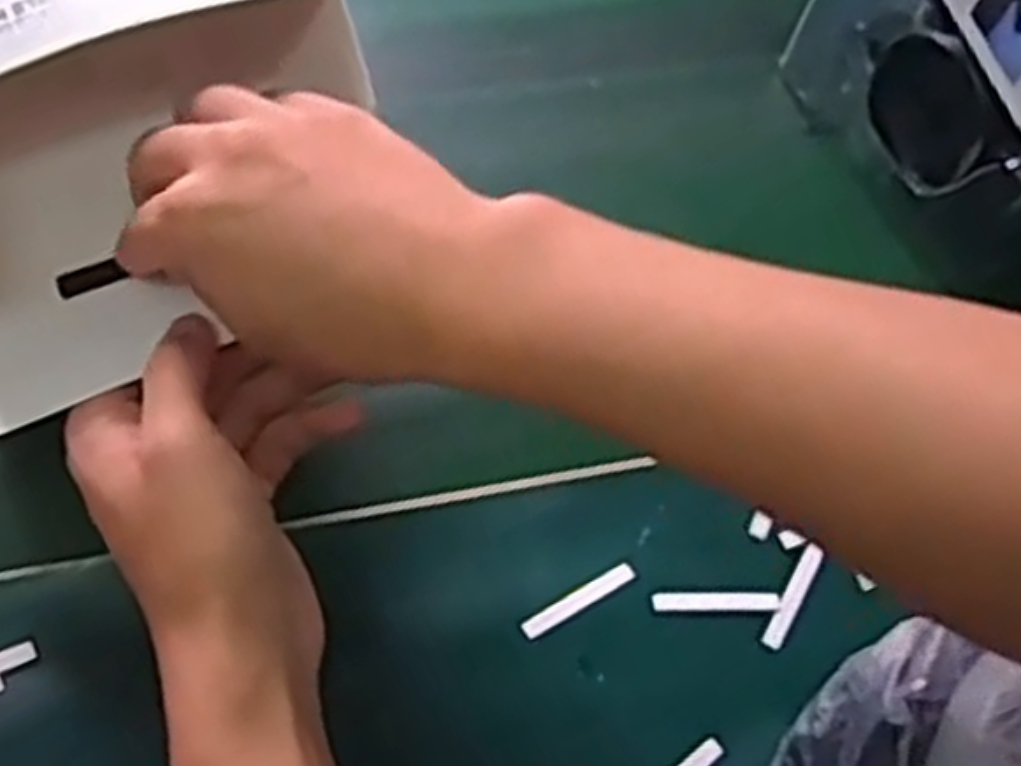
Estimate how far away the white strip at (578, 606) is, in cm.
46.4
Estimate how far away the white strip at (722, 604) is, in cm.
46.8
